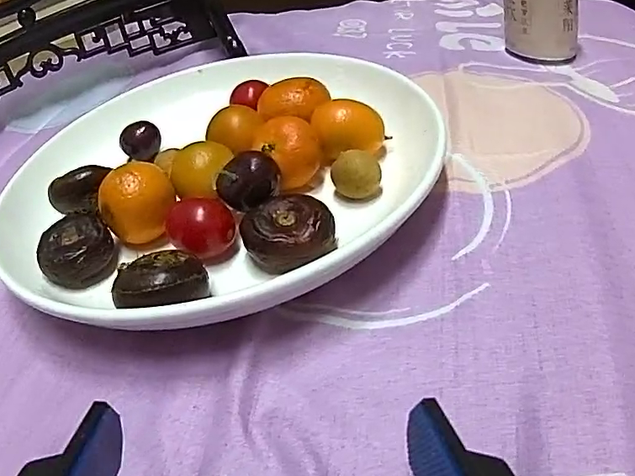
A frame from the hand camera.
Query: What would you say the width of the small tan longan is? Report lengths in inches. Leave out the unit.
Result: 1.0
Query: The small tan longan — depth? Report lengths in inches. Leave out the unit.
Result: 9.6
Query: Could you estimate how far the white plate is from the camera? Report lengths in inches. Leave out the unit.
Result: 10.8
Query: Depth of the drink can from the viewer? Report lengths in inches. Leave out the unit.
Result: 12.5
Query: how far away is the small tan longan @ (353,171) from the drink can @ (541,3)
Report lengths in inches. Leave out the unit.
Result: 9.6
